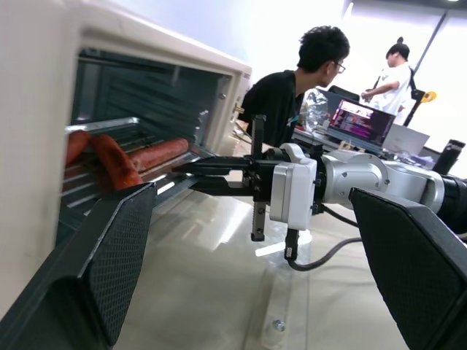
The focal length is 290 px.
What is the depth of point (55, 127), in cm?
12.3
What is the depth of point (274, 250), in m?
0.365
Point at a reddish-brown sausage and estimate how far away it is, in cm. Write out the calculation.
Pixel: (117, 163)
Opposite edges: (104, 167), (126, 155)
Size in the image = √((126 - 104)² + (167 - 155)²) = 25 px
Actual size ≈ 2.2 cm
Depth = focal length × actual size / size in the image = 290 × 2.2 / 25 = 25.5 cm
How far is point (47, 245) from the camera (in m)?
0.145
